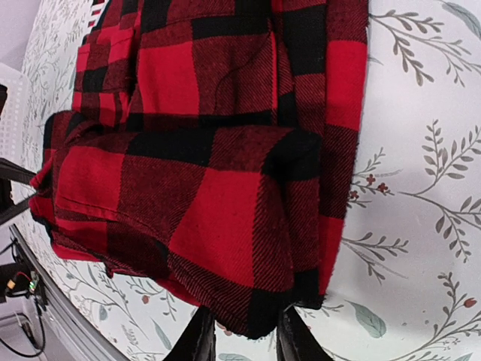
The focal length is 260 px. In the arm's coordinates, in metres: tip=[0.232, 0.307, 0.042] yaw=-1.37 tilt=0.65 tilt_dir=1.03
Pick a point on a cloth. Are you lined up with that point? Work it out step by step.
Cloth: pixel (213, 198)
Where the gripper would land if it went straight down: (245, 310)
Error right in the picture ≈ -0.007 m
Error up in the picture ≈ 0.046 m
Picture right, in the arm's axes = (cos(yaw), sin(yaw)) = (cos(-1.37), sin(-1.37)) = (0.199, -0.980)
Picture up, in the arm's axes = (-sin(yaw), cos(yaw)) = (0.980, 0.199)
Move = error right · picture right + error up · picture up = -0.007 · (0.199, -0.980) + 0.046 · (0.980, 0.199) = (0.044, 0.016) m
New position = tip + move = (0.232, 0.307) + (0.044, 0.016) = (0.276, 0.323) m
Distance to move = √(0.044² + 0.016²) = 0.047 m
Lined up (within 0.02 m)? 0.047 ≥ 0.02, so no
